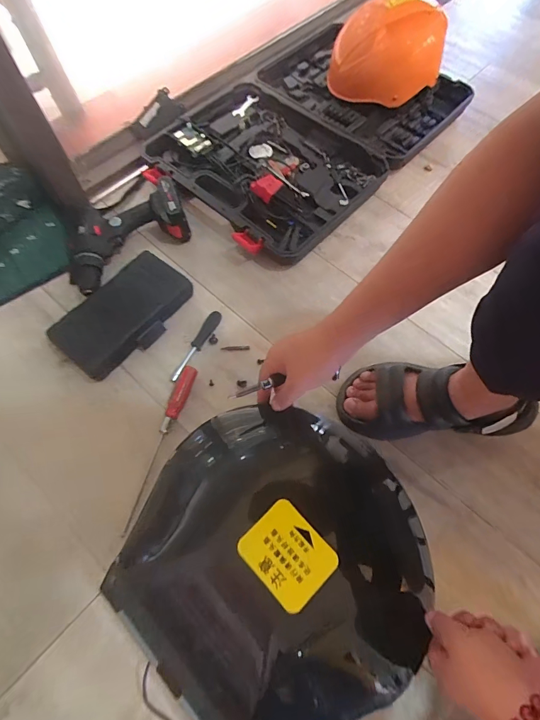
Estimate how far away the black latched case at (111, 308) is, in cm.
62.3
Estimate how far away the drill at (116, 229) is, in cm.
68.6
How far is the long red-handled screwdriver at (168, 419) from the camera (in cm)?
55.6
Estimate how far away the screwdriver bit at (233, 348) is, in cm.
63.4
